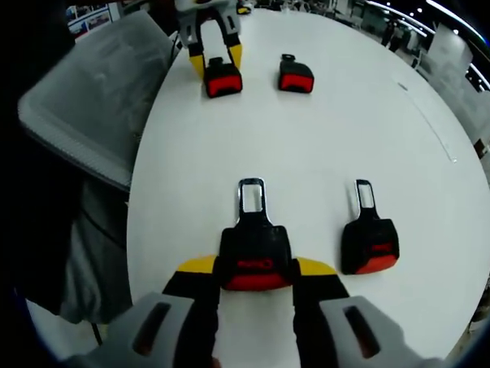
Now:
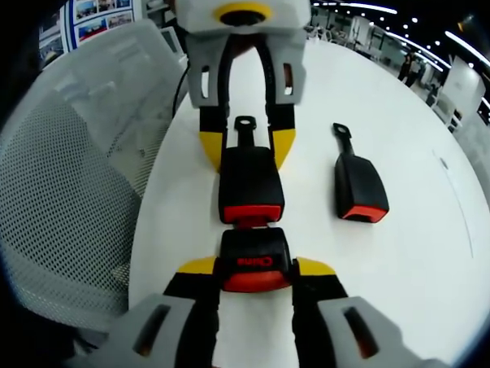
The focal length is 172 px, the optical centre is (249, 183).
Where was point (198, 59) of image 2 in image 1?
[185, 23]
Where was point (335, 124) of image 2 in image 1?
[283, 55]
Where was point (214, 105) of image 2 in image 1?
[195, 42]
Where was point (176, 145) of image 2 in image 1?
[173, 77]
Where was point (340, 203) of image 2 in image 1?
[280, 82]
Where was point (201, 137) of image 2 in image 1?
[191, 60]
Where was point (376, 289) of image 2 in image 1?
[323, 128]
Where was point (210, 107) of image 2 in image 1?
[194, 44]
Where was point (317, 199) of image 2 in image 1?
[265, 84]
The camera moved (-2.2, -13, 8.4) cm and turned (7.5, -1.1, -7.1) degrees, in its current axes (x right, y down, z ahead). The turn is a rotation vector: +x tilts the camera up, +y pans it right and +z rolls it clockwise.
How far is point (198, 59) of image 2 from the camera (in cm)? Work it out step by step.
Same point in image 1: (185, 23)
Lens distortion: too large to triangulate
Depth by eye ≈ 10.2 cm
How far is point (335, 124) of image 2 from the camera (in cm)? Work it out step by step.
Same point in image 1: (283, 55)
Lens distortion: too large to triangulate
Depth by eye ≈ 22.7 cm
